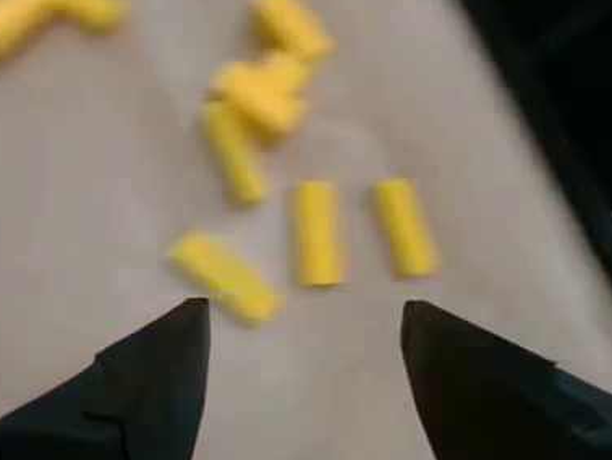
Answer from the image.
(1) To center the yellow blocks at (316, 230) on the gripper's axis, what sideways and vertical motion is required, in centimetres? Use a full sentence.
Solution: In the end effector's frame, pointing the fingers straight at the yellow blocks at (316, 230) calls for a shift of 2.7 cm right and 7.9 cm down.
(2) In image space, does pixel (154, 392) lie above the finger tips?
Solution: No.
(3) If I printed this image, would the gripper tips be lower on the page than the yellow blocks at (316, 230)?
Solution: Yes.
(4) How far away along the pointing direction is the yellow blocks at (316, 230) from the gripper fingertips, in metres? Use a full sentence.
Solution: The approach-axis offset between the TCP and the yellow blocks at (316, 230) is 0.256 m.
